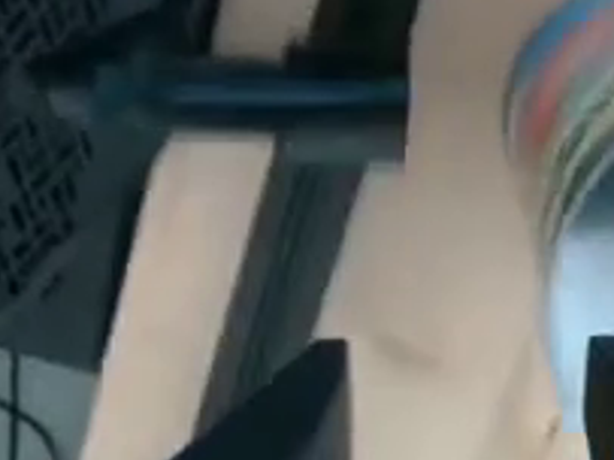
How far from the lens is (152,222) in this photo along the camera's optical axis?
23.9 cm

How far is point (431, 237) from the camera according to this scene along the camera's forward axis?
0.755ft

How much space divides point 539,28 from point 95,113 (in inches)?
3.74

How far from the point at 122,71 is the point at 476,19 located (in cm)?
7.7

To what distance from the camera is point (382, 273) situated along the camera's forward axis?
0.235 meters

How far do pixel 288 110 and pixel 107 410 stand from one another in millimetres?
108

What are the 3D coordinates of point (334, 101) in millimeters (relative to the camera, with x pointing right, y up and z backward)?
(6, 25, -193)

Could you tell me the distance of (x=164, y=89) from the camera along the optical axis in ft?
0.624

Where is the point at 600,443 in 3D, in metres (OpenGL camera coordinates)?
(0.031, -0.022, -0.100)

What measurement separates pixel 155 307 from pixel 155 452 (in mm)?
41

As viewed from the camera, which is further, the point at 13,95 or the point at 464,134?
the point at 13,95

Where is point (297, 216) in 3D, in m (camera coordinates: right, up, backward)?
(-0.002, 0.003, -0.212)

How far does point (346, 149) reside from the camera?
0.199 metres

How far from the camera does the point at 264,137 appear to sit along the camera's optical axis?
0.639ft

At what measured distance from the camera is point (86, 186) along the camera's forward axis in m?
0.538

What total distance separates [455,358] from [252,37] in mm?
91

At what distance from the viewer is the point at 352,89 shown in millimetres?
193

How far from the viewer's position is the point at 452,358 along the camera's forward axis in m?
0.240

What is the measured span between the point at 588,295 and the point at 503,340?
11.6cm

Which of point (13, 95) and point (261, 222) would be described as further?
point (13, 95)

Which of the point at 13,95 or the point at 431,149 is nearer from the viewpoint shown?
the point at 431,149
